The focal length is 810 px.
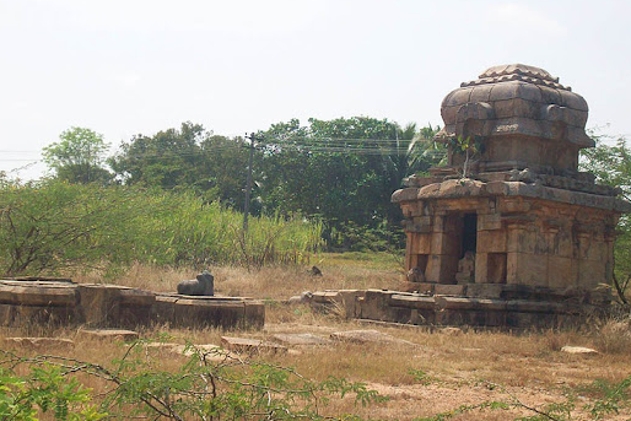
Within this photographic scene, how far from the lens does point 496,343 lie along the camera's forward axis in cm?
1087

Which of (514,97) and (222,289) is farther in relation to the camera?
(222,289)

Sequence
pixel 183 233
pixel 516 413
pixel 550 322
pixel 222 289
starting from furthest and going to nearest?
pixel 183 233
pixel 222 289
pixel 550 322
pixel 516 413

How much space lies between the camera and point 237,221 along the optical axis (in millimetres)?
25271

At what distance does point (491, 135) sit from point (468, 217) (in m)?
1.90

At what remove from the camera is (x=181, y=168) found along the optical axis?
145 ft

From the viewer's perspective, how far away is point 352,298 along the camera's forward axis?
45.5 feet

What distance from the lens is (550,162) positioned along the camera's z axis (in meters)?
14.3

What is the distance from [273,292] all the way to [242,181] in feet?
85.5

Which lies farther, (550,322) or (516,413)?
(550,322)

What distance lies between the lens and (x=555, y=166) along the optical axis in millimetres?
14399

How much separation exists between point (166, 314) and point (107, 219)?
2762 millimetres

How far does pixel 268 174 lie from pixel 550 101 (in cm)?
2981

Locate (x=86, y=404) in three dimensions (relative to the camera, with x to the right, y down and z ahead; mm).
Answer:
(-1151, 975, 4079)

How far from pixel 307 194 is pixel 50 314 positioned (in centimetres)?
3113

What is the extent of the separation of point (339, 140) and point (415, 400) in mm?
34705

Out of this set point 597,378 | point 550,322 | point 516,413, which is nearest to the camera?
point 516,413

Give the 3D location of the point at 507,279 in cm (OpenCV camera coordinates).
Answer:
(306, 110, 1303)

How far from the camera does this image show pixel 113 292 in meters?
10.2

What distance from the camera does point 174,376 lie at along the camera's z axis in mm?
3955

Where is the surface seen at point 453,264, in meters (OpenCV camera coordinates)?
(2.46, 0.96, 14.54)

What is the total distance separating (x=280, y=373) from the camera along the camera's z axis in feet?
14.2

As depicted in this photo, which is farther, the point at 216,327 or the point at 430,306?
the point at 430,306
